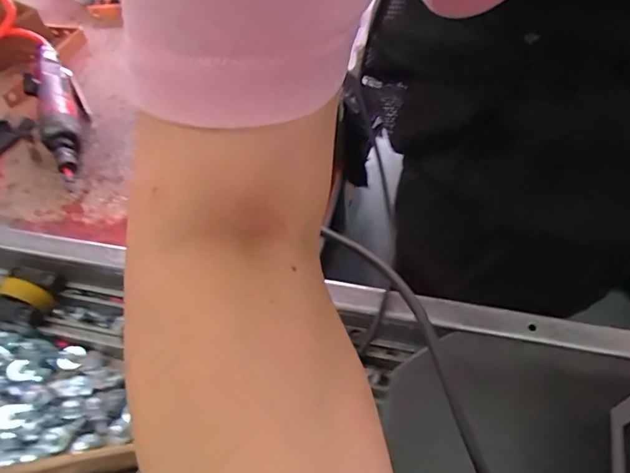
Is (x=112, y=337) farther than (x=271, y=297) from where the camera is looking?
Yes

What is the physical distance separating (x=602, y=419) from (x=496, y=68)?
0.784ft

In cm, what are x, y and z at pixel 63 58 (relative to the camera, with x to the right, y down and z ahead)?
(-33.3, -23.6, 61.0)

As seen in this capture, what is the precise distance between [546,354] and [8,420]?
42.7cm

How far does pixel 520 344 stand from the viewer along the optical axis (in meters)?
0.32

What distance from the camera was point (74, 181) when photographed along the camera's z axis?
0.47m

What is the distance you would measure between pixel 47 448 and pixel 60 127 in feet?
1.02

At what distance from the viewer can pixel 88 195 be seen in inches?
18.40

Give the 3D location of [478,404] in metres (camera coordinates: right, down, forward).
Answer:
(0.107, 0.110, 0.301)

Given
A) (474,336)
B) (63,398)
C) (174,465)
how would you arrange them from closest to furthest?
(174,465) < (474,336) < (63,398)

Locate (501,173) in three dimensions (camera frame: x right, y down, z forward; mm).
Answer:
(153, -51, 377)

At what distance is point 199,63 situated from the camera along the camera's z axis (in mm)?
124

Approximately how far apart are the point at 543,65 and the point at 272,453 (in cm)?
29.9

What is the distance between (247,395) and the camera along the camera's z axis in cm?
12.9

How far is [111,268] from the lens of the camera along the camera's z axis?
405 millimetres

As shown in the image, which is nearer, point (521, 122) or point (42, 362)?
point (521, 122)

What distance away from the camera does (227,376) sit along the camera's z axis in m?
0.13

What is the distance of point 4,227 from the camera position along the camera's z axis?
43.3cm

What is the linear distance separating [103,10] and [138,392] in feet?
2.43

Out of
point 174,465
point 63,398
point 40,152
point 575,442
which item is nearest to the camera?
point 174,465

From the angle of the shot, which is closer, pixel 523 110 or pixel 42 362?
pixel 523 110

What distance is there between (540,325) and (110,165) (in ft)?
1.44

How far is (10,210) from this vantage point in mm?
459
